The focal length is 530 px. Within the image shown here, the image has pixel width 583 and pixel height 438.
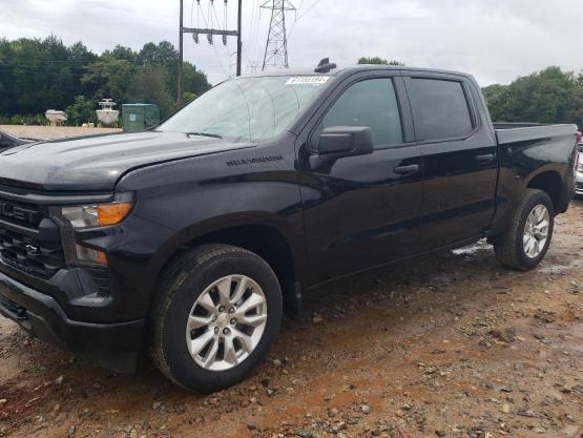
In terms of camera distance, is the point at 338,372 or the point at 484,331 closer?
the point at 338,372

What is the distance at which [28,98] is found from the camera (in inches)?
2818

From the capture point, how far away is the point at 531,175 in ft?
16.7

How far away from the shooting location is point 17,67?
7067 cm

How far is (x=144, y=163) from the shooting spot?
2.64 m

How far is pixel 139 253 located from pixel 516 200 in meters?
3.78

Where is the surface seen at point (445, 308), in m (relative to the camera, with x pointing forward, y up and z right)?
(4.40, -0.74, 1.28)

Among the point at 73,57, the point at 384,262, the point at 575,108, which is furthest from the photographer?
the point at 73,57

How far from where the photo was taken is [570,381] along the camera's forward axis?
3.22m

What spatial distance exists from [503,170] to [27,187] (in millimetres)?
3845

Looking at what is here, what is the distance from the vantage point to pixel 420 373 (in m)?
3.27

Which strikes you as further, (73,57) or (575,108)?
(73,57)

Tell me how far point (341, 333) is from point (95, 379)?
1.71m

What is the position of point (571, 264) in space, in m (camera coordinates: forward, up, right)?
(5.82, -0.49, 3.05)

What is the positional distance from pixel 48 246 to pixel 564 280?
4.69 metres

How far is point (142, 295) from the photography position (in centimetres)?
259

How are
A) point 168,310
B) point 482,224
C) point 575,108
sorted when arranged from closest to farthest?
1. point 168,310
2. point 482,224
3. point 575,108

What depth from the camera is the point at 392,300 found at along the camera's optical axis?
14.8 ft

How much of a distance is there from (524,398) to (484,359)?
49 cm

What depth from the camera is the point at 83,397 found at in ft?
9.58

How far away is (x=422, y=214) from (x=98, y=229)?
2.44 metres

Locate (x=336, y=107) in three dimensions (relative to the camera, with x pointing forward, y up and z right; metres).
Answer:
(3.52, 0.74, 0.30)

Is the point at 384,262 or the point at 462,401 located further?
the point at 384,262
